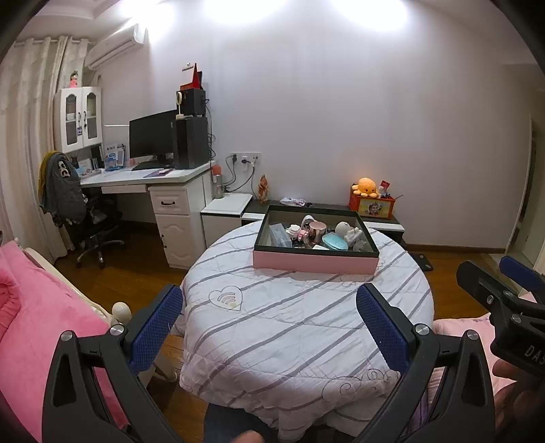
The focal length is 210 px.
Which is closer: point column 426, row 155, point column 151, row 250? Answer in a sentence.
Comparing point column 426, row 155 with point column 151, row 250, the nearer to the camera is point column 426, row 155.
Is it the case that point column 373, row 140 lies farther from the camera than point column 144, row 237?
No.
Can you tell me whether point column 398, row 70 or point column 160, row 81 is closer to the camera? Answer in a sentence.
In the comparison between point column 398, row 70 and point column 160, row 81, the closer to the camera is point column 398, row 70.
